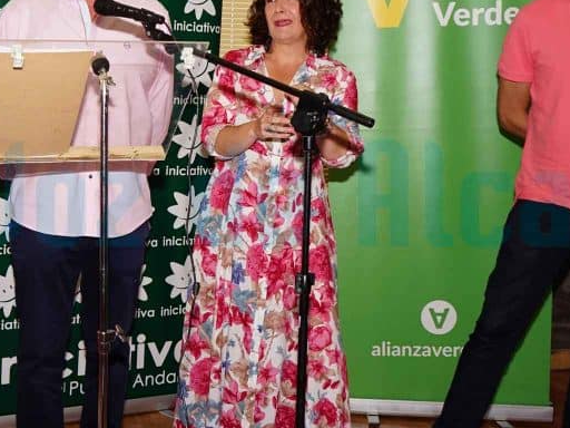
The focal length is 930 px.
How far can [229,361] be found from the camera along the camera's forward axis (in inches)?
120

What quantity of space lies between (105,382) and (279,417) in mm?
951

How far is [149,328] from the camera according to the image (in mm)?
3961

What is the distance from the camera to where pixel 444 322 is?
4125 mm

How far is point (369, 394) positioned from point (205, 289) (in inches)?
52.0

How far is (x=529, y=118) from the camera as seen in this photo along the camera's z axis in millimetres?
3329

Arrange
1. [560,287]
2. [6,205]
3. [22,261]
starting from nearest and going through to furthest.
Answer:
[22,261], [6,205], [560,287]

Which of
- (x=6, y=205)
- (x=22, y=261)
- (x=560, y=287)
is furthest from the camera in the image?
(x=560, y=287)

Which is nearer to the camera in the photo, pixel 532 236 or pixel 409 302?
pixel 532 236

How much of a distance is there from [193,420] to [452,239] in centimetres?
151

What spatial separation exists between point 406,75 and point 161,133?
1.86 metres

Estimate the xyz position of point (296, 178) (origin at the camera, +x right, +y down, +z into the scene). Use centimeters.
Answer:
(3, -11, 301)

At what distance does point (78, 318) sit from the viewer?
12.8 ft

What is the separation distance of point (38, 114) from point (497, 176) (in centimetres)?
252

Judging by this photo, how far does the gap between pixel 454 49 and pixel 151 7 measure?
1618mm

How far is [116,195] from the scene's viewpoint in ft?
9.03

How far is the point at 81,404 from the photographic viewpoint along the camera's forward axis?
3870mm

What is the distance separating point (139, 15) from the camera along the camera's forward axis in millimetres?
2043

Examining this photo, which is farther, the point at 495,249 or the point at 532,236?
the point at 495,249

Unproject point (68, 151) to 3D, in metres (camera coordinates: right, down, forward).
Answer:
(-0.52, -0.15, 2.17)

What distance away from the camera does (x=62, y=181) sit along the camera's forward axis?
271cm

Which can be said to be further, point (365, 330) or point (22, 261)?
point (365, 330)

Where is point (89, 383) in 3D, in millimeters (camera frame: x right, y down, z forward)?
(-621, 543, 2916)
